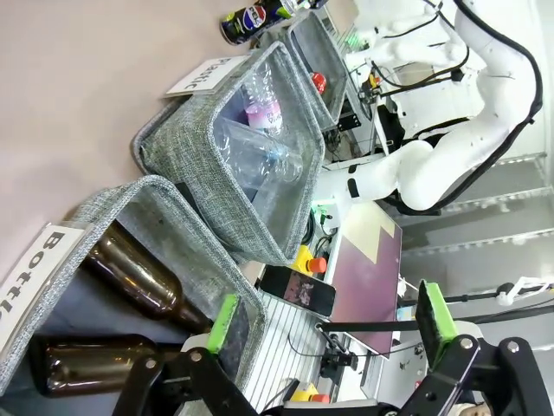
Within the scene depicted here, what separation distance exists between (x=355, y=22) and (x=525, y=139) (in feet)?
7.163

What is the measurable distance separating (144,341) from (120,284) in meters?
0.057

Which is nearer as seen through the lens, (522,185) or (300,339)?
(300,339)

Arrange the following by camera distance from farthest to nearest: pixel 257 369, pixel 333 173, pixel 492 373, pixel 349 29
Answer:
pixel 349 29 > pixel 333 173 > pixel 257 369 > pixel 492 373

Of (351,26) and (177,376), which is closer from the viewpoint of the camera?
(177,376)

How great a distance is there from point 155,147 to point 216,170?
80 millimetres

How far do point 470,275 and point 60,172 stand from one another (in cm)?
289.7

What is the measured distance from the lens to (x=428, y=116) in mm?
2641

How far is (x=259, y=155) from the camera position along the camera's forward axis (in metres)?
0.521

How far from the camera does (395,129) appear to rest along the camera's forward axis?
6.740 feet

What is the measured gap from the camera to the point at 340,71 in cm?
78.2

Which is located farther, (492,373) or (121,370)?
(121,370)

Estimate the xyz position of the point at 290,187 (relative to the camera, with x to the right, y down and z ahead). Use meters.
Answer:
(0.022, -0.041, 0.521)

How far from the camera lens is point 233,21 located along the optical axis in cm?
46.4

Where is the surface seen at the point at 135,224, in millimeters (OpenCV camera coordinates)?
(-143, 12, 296)

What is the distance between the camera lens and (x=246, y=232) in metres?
0.347

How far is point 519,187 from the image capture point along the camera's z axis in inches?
99.81

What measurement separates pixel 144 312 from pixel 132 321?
0.089 feet

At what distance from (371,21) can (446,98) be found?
99.9 cm

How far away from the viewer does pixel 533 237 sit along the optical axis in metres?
2.197

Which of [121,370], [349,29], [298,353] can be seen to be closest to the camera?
[121,370]

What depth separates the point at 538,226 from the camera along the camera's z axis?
221.3 centimetres

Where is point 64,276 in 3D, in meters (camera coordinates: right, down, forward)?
(-0.134, 0.040, 0.163)
